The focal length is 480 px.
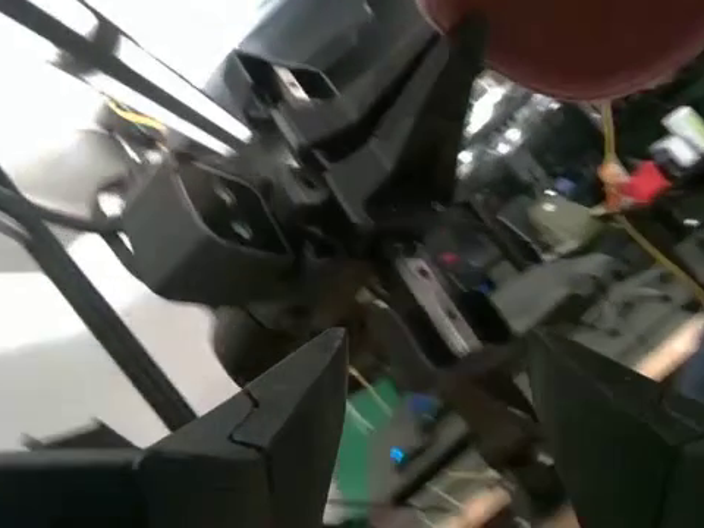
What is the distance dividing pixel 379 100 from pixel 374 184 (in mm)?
34

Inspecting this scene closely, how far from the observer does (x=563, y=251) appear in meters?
3.184

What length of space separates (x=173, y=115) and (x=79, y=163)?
4.535ft

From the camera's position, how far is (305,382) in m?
0.078

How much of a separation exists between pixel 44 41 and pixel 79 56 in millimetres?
102

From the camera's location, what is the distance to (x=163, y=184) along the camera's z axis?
183mm

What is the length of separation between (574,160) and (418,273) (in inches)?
149.11

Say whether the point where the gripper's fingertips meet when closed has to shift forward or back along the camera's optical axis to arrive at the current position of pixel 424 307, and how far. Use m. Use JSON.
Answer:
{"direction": "forward", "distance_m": 0.081}

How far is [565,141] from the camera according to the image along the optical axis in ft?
11.474

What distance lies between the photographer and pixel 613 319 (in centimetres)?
313.2

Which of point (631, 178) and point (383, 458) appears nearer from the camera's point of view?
point (383, 458)

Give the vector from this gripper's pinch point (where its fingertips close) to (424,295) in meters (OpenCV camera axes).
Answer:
(0.008, -0.006, 0.084)

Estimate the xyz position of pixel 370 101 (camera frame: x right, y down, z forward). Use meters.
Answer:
(0.008, -0.065, 0.192)

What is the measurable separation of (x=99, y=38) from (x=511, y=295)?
140.0cm

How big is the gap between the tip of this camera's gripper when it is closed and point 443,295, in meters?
0.089

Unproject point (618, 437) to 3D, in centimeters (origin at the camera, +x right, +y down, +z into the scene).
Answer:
(3.9, 2.6, 6.6)

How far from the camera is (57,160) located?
2855mm

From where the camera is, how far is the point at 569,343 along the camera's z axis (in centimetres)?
9.0

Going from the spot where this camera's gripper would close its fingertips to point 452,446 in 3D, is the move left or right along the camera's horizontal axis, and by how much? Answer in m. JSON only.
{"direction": "right", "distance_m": 0.199}

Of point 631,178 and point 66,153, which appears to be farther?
point 66,153

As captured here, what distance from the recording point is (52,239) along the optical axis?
89.7 cm

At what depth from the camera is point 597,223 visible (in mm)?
3124

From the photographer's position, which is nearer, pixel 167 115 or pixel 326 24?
pixel 167 115

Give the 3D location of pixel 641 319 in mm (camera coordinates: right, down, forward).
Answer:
(1906, 363, 2947)

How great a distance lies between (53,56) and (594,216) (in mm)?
2919

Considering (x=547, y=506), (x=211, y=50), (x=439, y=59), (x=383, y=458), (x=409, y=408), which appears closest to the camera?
(x=439, y=59)

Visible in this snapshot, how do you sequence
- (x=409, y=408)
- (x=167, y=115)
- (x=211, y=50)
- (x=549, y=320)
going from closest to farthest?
(x=549, y=320) < (x=409, y=408) < (x=167, y=115) < (x=211, y=50)
